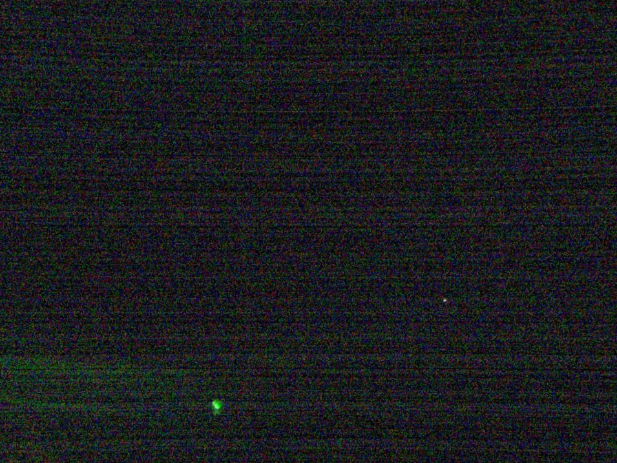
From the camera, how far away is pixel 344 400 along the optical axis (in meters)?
2.25

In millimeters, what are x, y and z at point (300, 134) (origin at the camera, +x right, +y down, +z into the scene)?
(-29, -343, 2406)

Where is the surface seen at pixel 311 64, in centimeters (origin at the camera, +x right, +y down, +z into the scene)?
(1, -60, 248)

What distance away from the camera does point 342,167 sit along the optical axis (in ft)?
7.45

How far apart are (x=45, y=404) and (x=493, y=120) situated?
2.42 meters

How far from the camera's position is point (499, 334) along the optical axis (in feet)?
6.76

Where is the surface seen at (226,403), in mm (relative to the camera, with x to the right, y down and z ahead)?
(-335, 676, 2532)

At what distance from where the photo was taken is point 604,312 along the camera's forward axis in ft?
6.17

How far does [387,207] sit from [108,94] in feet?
4.87

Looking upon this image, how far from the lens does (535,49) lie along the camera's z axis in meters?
2.05

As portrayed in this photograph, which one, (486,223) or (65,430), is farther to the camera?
(65,430)

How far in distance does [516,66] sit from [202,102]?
127 centimetres

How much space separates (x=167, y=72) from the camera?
2.83 meters

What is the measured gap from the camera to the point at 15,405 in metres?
3.21

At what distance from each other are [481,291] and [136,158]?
1.75 m

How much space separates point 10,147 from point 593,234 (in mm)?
2840

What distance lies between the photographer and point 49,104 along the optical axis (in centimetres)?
323

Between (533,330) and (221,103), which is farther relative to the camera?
(221,103)

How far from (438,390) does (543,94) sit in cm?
96

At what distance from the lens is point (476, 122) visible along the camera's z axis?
2.06 m

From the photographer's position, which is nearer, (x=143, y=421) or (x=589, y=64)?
(x=589, y=64)

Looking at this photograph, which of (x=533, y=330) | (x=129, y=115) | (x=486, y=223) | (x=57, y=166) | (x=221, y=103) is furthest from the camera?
(x=57, y=166)

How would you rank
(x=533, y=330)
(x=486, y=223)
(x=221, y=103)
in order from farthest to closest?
(x=221, y=103) → (x=486, y=223) → (x=533, y=330)
